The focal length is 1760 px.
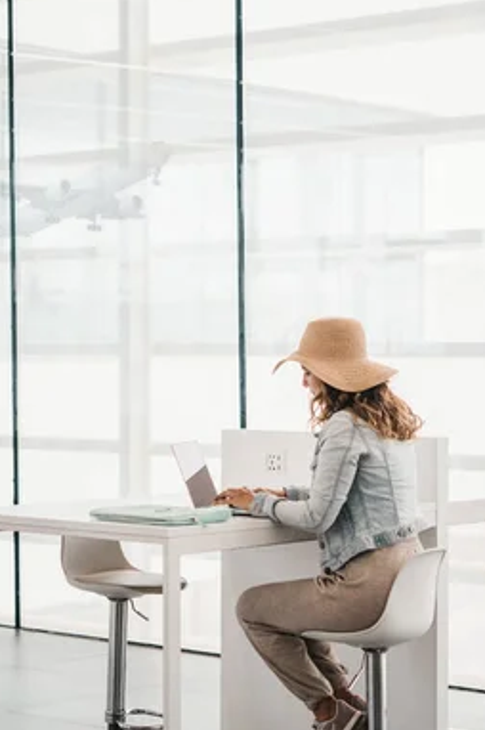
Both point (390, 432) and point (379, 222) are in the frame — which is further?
point (379, 222)

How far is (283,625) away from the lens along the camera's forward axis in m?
4.88

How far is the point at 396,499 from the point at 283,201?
12.7ft

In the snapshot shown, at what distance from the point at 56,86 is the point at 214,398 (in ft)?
6.24

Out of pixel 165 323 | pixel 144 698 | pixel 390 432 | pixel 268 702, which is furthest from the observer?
pixel 165 323

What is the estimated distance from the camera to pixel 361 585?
4.80 meters

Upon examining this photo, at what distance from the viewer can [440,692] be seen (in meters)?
5.32

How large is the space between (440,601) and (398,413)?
733mm

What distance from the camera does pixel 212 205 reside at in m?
8.76

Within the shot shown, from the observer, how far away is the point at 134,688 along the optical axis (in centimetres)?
761

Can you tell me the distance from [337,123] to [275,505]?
3.82 meters

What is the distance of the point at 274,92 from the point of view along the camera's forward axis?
853 centimetres

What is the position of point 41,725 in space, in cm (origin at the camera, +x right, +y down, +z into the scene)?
(-78, 139, 682)

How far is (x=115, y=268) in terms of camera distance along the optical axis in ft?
30.3

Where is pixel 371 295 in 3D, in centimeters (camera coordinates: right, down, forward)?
(60, -32, 820)

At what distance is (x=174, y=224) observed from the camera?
352 inches

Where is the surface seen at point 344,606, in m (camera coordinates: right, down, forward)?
(0.28, 0.66, 4.79)

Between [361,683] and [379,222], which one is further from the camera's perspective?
[379,222]

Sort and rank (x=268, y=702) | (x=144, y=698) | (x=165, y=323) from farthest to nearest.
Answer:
(x=165, y=323) → (x=144, y=698) → (x=268, y=702)

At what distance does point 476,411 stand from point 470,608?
0.87 metres

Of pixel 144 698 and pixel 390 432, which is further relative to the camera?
pixel 144 698

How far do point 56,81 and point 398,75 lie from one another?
6.93ft

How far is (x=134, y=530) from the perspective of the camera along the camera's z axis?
4.61 m
